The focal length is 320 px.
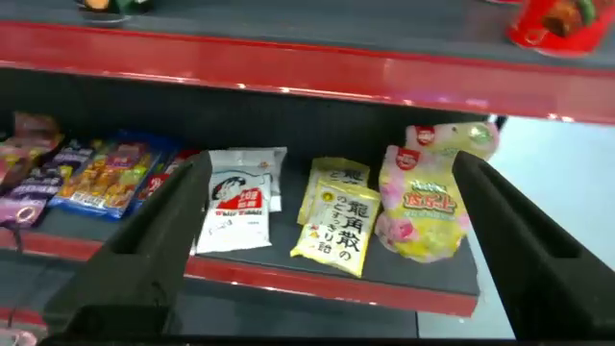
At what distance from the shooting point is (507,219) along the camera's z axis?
9.0 cm

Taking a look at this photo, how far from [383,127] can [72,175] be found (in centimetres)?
67.8

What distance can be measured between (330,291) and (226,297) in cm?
48.1

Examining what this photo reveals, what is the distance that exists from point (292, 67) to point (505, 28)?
201 millimetres

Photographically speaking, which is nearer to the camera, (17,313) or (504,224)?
(504,224)

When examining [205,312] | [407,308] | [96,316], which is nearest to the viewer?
[96,316]

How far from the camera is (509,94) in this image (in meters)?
0.25

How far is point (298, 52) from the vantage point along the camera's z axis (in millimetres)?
256

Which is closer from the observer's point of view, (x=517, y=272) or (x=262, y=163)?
(x=517, y=272)

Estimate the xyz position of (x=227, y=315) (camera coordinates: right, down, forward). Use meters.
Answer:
(-0.227, 0.406, 0.901)

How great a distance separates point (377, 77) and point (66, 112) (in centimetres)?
84.2

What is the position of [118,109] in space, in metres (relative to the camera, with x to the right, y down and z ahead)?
(-0.444, -0.153, 0.742)

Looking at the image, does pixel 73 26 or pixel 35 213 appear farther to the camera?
pixel 35 213

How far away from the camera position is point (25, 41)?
0.29 metres

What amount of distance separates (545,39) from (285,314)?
2.851ft

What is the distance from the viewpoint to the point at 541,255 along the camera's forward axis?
0.254 feet

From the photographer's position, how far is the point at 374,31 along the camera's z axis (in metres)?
0.28

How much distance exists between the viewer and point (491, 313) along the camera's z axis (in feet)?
3.29

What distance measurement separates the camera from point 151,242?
0.08m

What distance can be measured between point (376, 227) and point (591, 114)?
40.4 cm

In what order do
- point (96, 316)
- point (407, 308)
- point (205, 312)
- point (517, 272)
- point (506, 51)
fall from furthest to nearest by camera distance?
point (205, 312) > point (407, 308) > point (506, 51) > point (517, 272) > point (96, 316)

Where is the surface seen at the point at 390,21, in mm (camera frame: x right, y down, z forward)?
(79, -143, 296)

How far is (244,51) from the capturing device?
26.0cm
